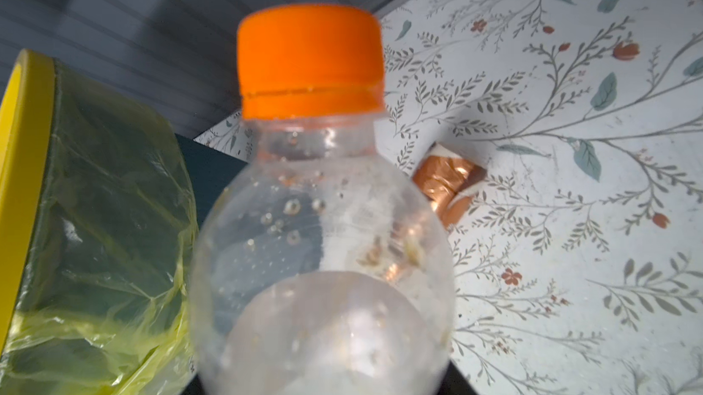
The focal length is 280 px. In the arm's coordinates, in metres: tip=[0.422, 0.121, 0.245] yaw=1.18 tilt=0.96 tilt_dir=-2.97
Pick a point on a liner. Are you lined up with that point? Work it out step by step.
Liner: at (85, 240)
Where the gripper would land, going straight down: (473, 296)
Gap right in the picture ≈ -0.146 m
Gap up in the picture ≈ 0.038 m
Picture right, in the arm's axes = (cos(yaw), sin(yaw)) = (cos(1.18), sin(1.18)) = (0.381, 0.925)
Picture up, in the arm's axes = (-sin(yaw), cos(yaw)) = (-0.925, 0.381)
Move = gap right * picture right + gap up * picture up = -0.146 * (0.381, 0.925) + 0.038 * (-0.925, 0.381) = (-0.091, -0.121) m
Goal = tip + move = (0.422, 0.121) + (-0.091, -0.121) = (0.331, 0.000) m
Length of the move = sqrt((-0.091)^2 + (-0.121)^2) = 0.151 m
Lined up (within 0.02 m)? 0.151 >= 0.02, so no
